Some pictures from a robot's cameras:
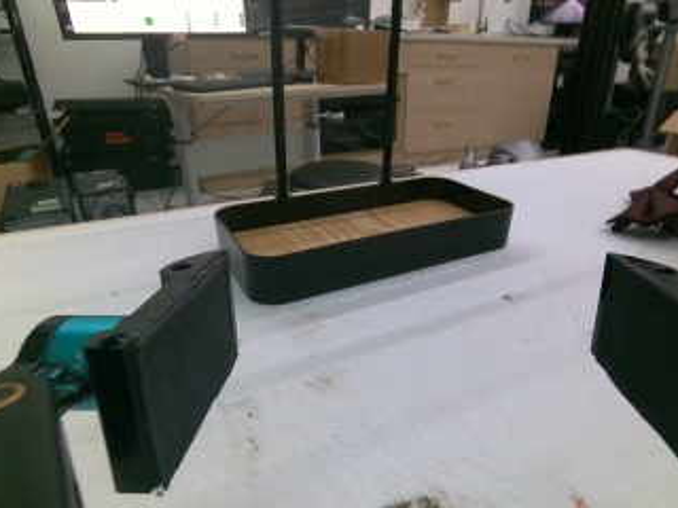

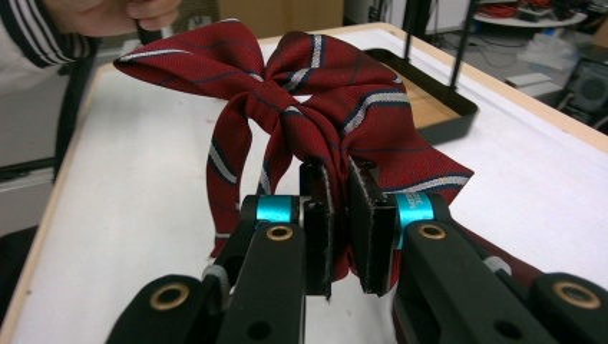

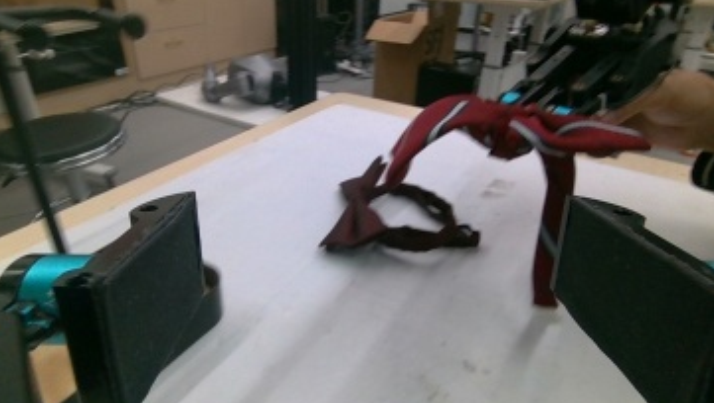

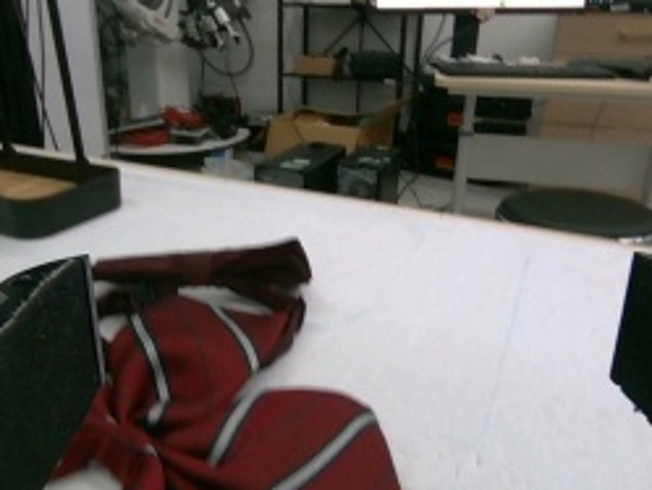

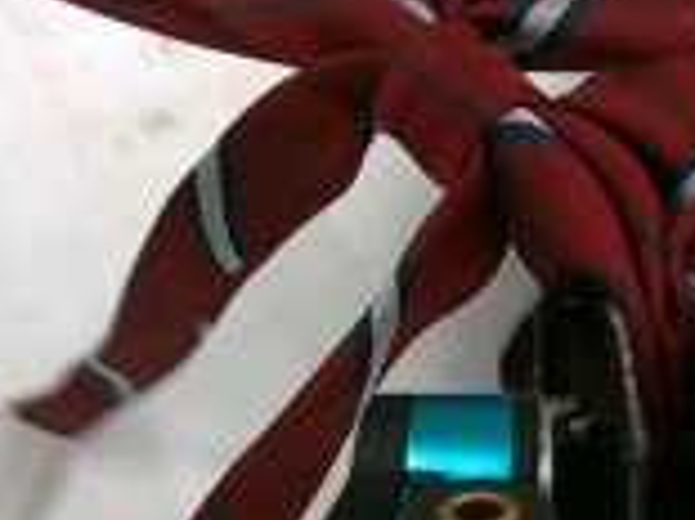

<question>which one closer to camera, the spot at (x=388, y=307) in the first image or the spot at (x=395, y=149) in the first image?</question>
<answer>the spot at (x=388, y=307) in the first image</answer>
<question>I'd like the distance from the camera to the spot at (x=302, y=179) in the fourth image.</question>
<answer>~66.0 inches</answer>
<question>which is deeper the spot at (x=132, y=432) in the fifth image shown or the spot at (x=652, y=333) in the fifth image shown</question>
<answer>the spot at (x=132, y=432) in the fifth image shown</answer>
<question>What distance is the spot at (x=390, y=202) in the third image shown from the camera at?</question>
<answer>~16.9 inches</answer>
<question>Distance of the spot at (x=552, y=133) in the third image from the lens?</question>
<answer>~9.7 inches</answer>
